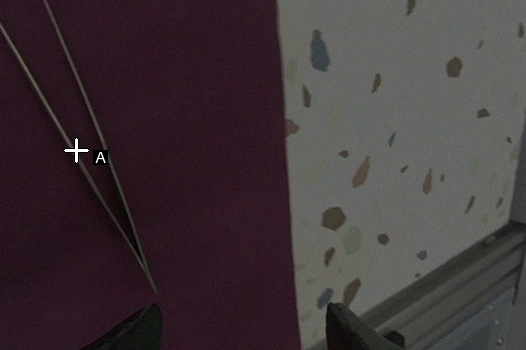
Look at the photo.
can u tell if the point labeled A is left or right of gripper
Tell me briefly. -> Confirmed: left.
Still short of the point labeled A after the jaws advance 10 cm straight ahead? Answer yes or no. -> no
